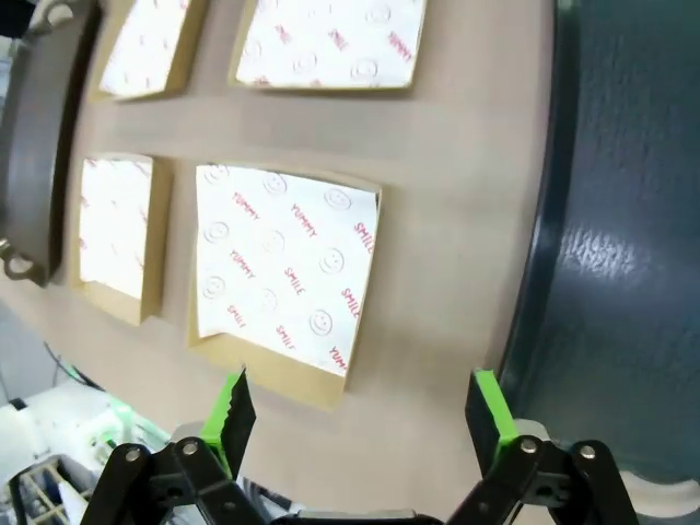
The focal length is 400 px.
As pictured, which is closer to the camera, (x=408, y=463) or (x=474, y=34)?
(x=474, y=34)

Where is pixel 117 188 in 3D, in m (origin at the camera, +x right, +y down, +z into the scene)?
(-0.216, -0.077, 0.319)

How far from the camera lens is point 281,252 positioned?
273mm

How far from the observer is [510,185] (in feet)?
0.699

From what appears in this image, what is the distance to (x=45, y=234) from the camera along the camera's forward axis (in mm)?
410

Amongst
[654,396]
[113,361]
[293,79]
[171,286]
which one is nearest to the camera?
[654,396]

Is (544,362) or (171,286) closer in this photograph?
(544,362)

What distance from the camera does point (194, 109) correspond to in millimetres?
294

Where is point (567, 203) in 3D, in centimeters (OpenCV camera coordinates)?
(12.0, -3.8, 19.5)

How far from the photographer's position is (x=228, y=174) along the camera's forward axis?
0.844 ft

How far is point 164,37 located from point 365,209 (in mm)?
268

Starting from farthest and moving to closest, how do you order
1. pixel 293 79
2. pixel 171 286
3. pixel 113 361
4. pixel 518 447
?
pixel 113 361 > pixel 171 286 > pixel 293 79 > pixel 518 447

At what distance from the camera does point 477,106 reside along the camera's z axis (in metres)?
0.214

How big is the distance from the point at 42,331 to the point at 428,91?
0.580 metres

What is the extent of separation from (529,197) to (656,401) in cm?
15.2

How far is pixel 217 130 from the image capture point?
287 mm

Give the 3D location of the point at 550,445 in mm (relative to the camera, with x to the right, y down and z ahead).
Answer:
(58, 51, 98)

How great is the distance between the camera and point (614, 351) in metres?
0.193

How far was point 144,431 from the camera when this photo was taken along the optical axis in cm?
57.2

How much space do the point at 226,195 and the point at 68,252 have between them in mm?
286

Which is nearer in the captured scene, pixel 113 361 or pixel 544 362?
pixel 544 362

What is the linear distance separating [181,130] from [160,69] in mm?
75

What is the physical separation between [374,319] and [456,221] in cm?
8.1
